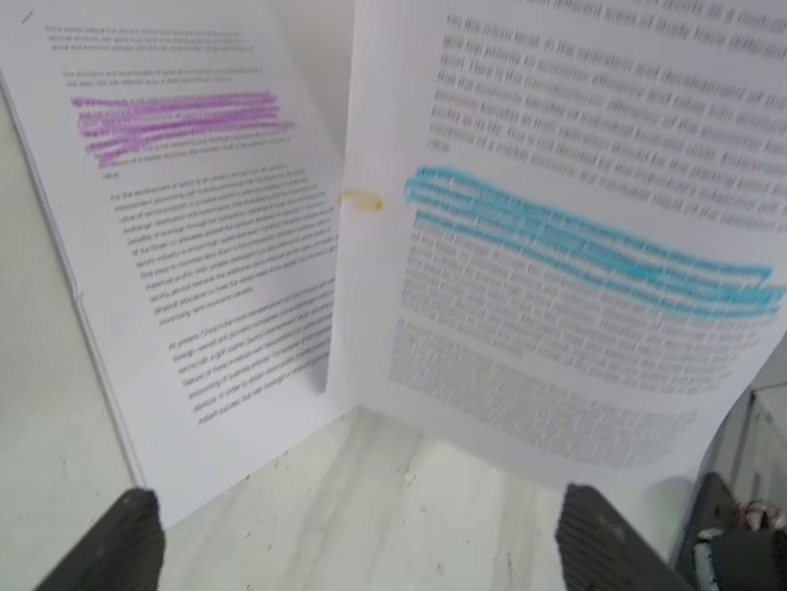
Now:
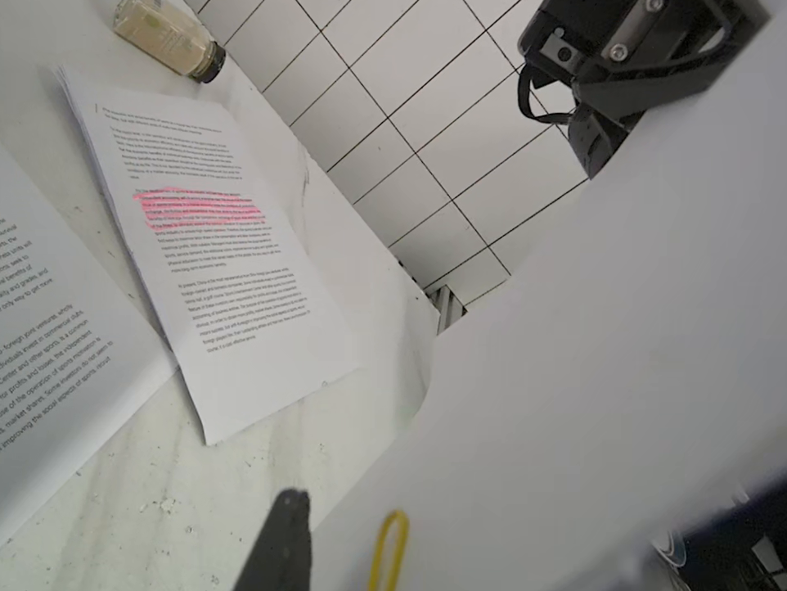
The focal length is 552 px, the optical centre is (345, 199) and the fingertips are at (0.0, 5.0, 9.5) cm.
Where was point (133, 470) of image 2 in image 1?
[384, 434]
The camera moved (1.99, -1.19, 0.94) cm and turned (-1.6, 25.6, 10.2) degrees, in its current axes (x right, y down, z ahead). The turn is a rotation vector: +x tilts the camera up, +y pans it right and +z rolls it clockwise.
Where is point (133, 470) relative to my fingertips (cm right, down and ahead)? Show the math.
Match in image 1: (384, 434)
Lens distortion: small
Corrected for the turn = (384, 434) rotated by (1.6, -25.6, -10.2) degrees = (173, 440)
Shift in x = 173 − 133 = 40 px
Pixels from centre = 173 − 345 = -172 px
Depth = (focal length × move right − pixels from centre × move ahead) / shift = (552 × 1.99 − (-172) × 0.94) / 40 = (1098.48 − (-161.68)) / 40 = 1260.16 / 40 = 31.5 cm
Right of the camera ≈ -12.2 cm
Down from the camera ≈ 14.5 cm
Offset = (right, down, depth) − fingertips = (-12.2, 14.5, 31.5) − (0.0, 5.0, 9.5) = (-12.2, 9.5, 22.0) cm
Between the fingers? no
